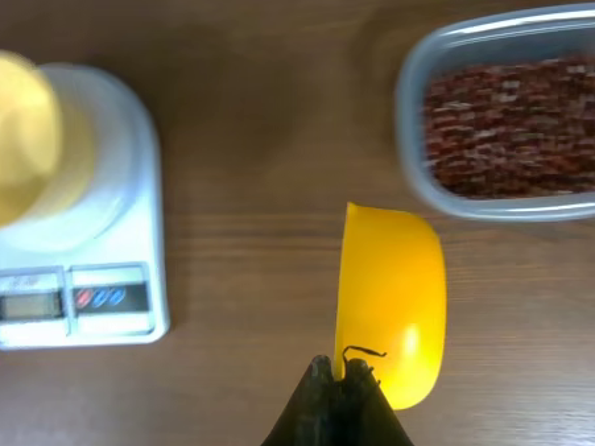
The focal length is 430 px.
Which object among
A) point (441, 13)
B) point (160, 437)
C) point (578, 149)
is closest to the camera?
point (578, 149)

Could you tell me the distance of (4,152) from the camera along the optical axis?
354mm

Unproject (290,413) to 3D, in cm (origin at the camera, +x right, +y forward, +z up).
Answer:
(-0.1, 6.8, -3.0)

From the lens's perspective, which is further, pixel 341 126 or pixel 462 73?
pixel 341 126

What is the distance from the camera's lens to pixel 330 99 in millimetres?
337

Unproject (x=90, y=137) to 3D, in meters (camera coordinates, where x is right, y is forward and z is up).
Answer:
(-0.147, 0.322, 0.061)

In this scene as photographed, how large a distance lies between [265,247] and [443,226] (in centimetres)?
13.8

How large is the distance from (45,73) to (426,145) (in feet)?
0.970

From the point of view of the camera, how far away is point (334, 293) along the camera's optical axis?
326 millimetres

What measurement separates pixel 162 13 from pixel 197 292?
0.783ft

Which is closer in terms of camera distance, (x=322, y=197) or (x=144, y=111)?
(x=322, y=197)

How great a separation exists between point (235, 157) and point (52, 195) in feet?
0.422

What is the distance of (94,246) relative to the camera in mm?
351

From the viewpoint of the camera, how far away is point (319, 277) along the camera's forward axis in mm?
330

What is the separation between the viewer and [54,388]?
1.247 ft

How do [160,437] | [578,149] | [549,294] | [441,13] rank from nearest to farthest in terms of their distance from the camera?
[578,149] → [549,294] → [441,13] → [160,437]

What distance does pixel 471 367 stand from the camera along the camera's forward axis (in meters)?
0.299

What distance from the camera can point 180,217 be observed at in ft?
1.186

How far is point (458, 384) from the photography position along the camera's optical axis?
0.986ft

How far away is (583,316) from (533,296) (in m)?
0.037

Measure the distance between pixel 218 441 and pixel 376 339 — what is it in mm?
287

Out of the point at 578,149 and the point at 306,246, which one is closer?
the point at 578,149

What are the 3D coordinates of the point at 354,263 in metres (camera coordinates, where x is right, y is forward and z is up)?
(0.015, 0.110, -0.010)
